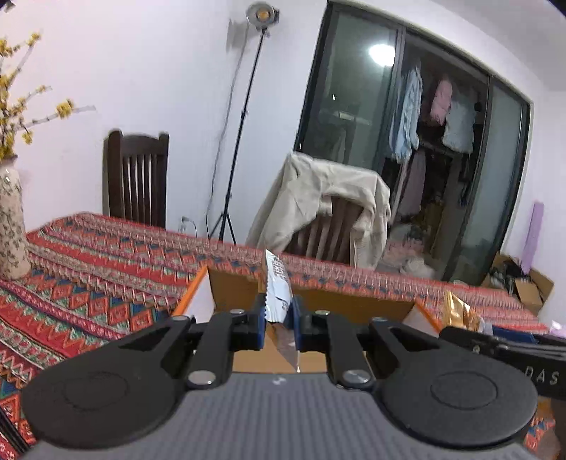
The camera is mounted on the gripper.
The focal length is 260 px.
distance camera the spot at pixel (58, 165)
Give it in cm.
45.9 centimeters.
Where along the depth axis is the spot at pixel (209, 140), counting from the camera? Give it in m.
1.532 meters.
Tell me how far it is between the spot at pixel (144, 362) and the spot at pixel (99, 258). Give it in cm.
46.1 centimeters.
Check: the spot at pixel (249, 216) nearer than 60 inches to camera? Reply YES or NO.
NO.
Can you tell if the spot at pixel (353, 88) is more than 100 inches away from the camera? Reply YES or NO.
NO.
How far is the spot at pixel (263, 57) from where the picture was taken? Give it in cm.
150.7 centimeters.
